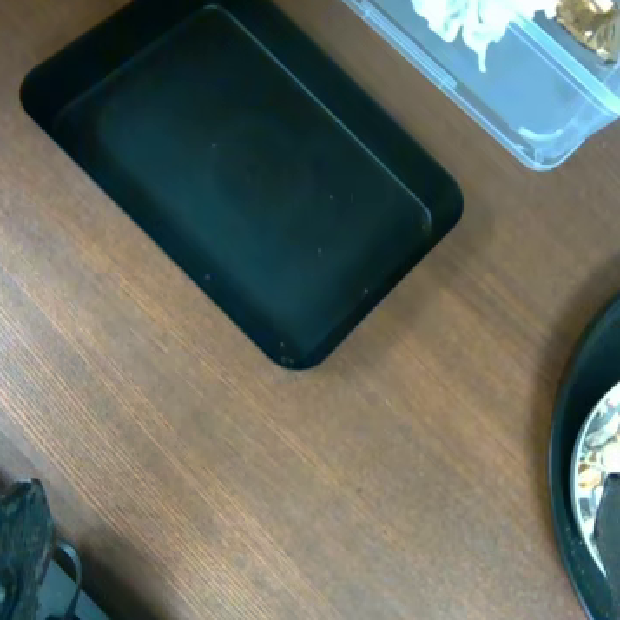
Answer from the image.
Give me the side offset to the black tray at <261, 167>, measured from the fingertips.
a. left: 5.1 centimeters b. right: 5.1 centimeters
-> a
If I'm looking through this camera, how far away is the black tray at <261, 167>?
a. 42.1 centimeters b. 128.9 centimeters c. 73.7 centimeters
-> a
